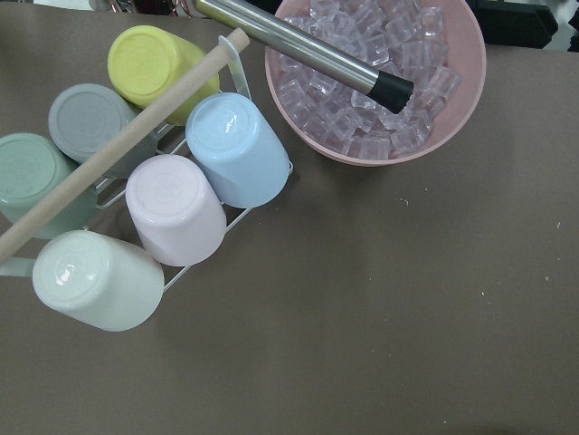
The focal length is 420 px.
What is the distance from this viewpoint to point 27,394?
0.428m

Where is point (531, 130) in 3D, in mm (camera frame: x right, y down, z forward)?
(268, -99, 466)

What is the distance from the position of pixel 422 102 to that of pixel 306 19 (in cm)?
14.6

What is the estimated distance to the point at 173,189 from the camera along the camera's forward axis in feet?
1.009

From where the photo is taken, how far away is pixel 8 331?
1.429ft

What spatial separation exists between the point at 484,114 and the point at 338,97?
0.170m

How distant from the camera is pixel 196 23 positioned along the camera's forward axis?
1.581 ft

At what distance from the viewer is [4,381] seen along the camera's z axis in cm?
42.9

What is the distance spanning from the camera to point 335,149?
0.429 metres

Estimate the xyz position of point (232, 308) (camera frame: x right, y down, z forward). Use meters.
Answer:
(-0.060, 0.092, 0.439)

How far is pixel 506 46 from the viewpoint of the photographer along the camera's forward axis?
48.0cm

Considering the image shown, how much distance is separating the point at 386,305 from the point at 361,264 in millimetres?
50

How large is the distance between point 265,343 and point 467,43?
359mm

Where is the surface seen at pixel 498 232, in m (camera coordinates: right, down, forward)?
(0.224, 0.013, 0.451)

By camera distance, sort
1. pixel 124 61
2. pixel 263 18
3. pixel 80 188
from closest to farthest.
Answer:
pixel 80 188 → pixel 124 61 → pixel 263 18

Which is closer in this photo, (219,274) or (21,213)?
(21,213)

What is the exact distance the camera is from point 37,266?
0.298m

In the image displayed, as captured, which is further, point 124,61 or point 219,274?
point 219,274

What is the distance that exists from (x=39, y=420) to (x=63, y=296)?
0.730ft

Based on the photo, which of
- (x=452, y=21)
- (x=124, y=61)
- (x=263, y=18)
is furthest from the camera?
(x=452, y=21)

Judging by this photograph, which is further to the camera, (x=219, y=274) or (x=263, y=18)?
(x=219, y=274)

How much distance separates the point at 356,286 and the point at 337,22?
0.882 ft

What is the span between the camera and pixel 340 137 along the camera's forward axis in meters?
0.429
